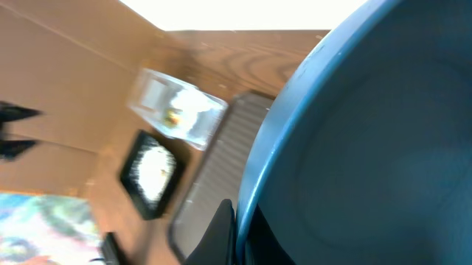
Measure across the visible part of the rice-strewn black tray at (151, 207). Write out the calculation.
Actual size ≈ 19.7 cm
Edges: (134, 205), (163, 146)
Size in pixels = √((163 − 134)² + (205 − 146)²) = 66 px
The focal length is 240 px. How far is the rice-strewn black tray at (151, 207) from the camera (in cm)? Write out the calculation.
Depth = focal length × actual size / size in pixels = 240 × 19.7 / 66 = 71.6 cm
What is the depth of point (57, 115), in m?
0.907
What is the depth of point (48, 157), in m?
0.951
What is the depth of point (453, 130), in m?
0.123
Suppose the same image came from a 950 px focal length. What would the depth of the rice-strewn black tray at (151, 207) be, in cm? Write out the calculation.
Depth = focal length × actual size / size in pixels = 950 × 19.7 / 66 = 283.6 cm
